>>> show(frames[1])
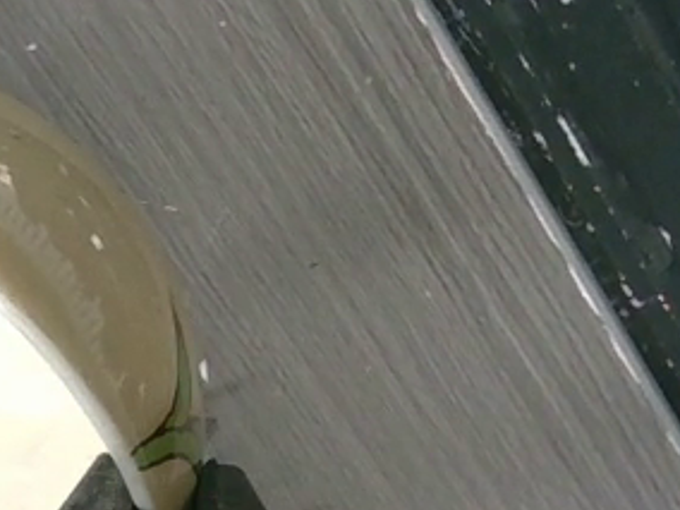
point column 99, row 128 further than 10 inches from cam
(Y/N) Y
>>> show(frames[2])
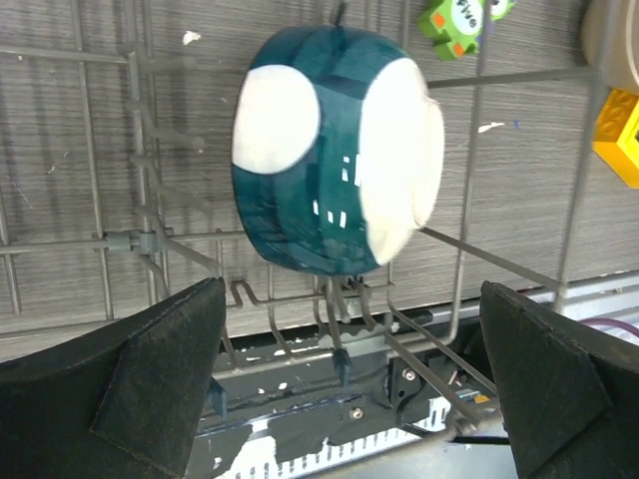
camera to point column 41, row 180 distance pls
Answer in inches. That's 9.6 inches.
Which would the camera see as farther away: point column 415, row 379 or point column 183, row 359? Point column 415, row 379 is the more distant one.
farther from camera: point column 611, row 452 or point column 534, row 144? Point column 534, row 144, by depth.
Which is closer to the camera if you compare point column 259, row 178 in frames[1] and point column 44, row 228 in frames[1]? Point column 44, row 228 in frames[1] is closest.
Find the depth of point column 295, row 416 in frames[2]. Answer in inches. Approximately 13.3 inches.
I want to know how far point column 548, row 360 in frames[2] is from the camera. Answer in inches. Point column 548, row 360 in frames[2] sits about 3.7 inches away.
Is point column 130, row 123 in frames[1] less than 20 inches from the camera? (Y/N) Y
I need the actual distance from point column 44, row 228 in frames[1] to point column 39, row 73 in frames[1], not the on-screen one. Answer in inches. It's about 10.9 inches.
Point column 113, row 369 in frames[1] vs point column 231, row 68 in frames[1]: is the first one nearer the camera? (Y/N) Y
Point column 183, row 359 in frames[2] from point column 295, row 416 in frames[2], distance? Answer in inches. It comes to 9.7 inches.
